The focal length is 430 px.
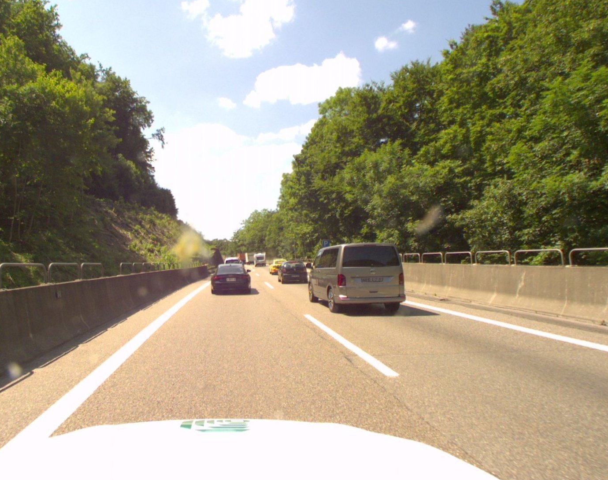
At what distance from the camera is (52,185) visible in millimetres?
40742

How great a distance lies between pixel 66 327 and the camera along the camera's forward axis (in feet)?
25.0

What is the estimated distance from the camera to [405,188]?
36.1 m

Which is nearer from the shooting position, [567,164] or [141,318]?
[141,318]

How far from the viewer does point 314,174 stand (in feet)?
156

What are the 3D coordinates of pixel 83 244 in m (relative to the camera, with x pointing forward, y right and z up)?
(41.57, -23.43, -0.44)

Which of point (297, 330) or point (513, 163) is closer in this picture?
point (297, 330)

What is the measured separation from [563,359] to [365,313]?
17.6 ft

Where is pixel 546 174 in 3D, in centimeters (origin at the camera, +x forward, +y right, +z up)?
(1864, 872, 238)

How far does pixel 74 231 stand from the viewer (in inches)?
1549

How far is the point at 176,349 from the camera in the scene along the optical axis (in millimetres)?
7011

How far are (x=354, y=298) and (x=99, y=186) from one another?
243 feet

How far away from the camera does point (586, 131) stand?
18381 mm

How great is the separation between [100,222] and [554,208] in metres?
42.2

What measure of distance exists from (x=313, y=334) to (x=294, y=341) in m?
0.90

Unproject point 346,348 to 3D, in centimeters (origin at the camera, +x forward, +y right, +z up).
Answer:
(745, 64, -180)

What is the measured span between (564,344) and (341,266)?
4849 mm

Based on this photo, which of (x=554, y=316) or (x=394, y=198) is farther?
(x=394, y=198)

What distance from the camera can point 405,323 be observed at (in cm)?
1039

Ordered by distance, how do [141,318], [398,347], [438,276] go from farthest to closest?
[438,276] > [141,318] > [398,347]

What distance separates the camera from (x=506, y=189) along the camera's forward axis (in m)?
21.0

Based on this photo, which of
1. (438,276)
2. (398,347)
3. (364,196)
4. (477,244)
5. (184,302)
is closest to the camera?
(398,347)

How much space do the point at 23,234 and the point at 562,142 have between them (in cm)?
4111
